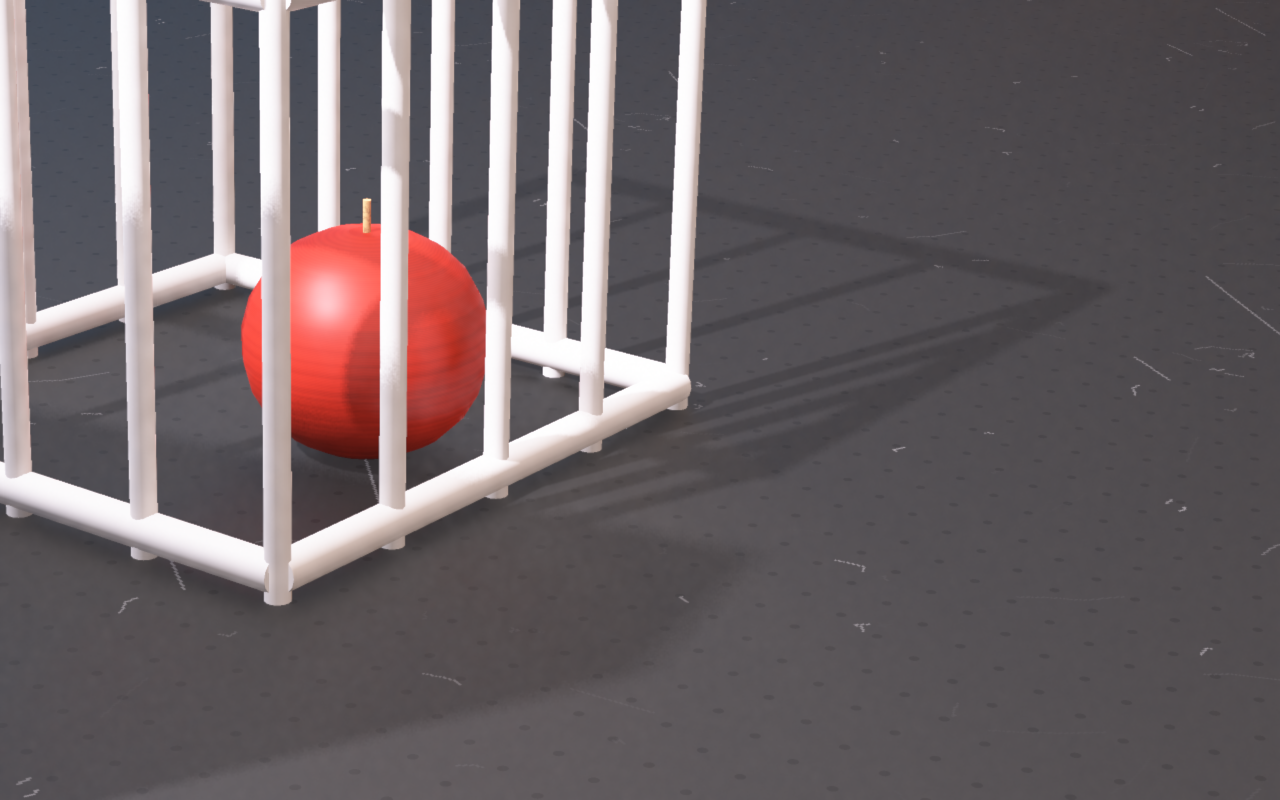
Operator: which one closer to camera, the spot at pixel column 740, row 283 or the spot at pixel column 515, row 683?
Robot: The spot at pixel column 515, row 683
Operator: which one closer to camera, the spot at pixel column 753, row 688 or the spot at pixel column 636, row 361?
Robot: The spot at pixel column 753, row 688
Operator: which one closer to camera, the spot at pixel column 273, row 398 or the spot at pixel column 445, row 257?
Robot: The spot at pixel column 273, row 398
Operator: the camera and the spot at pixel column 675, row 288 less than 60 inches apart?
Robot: Yep
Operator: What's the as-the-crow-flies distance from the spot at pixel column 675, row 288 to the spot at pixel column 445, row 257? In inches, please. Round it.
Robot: 4 inches
